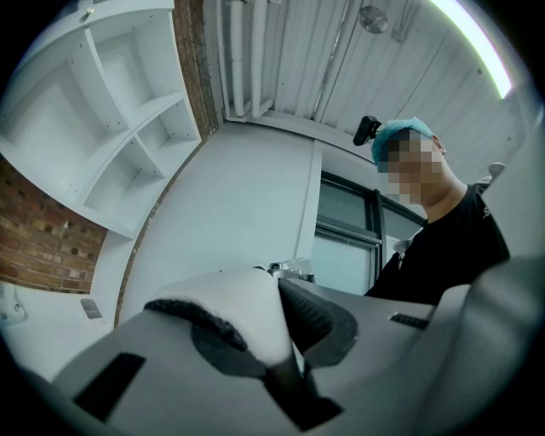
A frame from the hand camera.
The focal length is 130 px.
closer one (point (295, 126), point (339, 197)) ... point (295, 126)
point (164, 239) vs point (226, 140) farther ... point (226, 140)
distance from point (314, 135) to point (302, 128) ... 151 mm
line length point (164, 239) to point (295, 126) ... 1531 mm
point (314, 135) observed depth ... 1206 mm
point (196, 272) depth from viewpoint ... 653 mm
